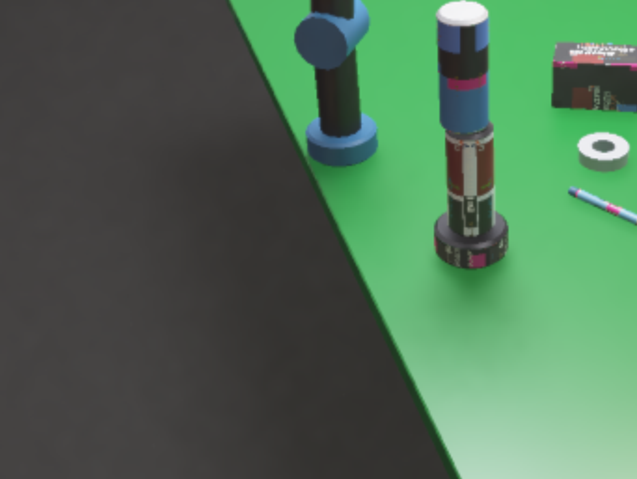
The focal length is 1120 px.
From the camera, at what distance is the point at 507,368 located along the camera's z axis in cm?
112.6

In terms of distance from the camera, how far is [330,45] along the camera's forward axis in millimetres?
1354

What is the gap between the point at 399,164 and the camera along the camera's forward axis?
1.447 meters

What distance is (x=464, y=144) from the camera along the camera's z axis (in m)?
1.173

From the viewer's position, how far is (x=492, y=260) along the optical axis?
1.252 m
